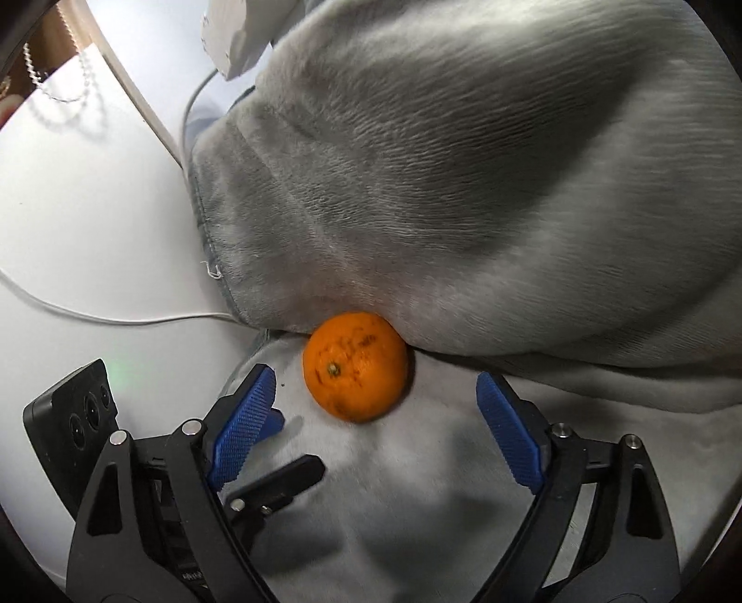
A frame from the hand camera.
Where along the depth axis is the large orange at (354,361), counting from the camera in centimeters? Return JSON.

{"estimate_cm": 16.3}

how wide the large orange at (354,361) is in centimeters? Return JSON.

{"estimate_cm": 6.8}

